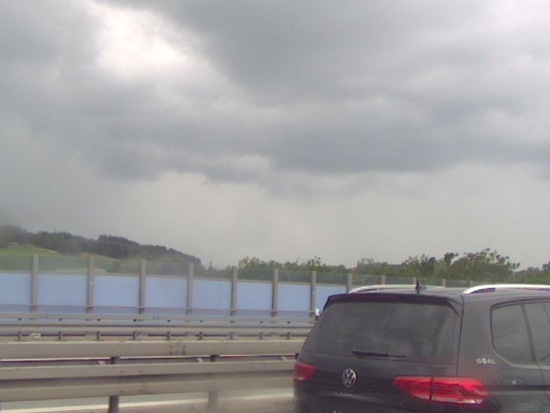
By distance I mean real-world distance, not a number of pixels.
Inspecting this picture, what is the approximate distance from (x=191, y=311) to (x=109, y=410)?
71.4 ft

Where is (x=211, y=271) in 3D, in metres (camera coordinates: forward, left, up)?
(26.75, 2.40, -2.26)

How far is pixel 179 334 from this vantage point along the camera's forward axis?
23.5 m

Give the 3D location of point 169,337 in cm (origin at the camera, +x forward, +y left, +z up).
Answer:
(2318, 342, -403)

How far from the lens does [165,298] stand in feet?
83.5

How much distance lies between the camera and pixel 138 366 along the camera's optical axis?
10.6 ft

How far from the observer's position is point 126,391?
3251mm

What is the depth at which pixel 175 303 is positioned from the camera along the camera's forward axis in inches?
1013

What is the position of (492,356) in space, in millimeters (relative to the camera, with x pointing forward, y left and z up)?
(5162, -1427, -976)

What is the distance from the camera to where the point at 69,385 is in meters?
3.18

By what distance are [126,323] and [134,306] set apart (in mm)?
1974

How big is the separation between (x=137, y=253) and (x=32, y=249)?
3.90 metres

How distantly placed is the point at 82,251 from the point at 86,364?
20699 mm

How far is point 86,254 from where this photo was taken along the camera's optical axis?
2342 centimetres

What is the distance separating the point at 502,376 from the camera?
4.95 metres

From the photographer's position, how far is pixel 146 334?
2321cm
